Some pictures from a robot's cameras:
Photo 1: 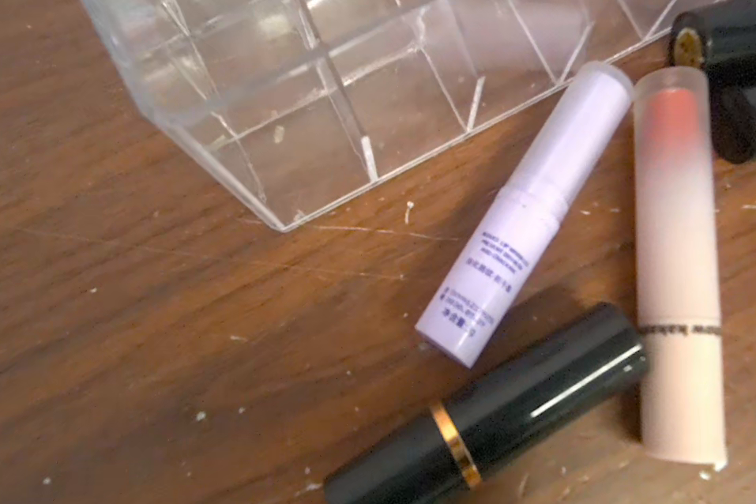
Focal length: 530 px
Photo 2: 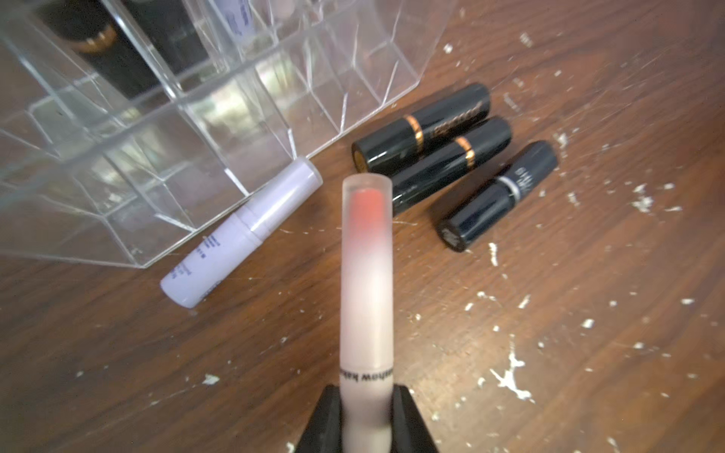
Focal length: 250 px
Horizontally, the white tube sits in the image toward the left.
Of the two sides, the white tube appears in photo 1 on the right.
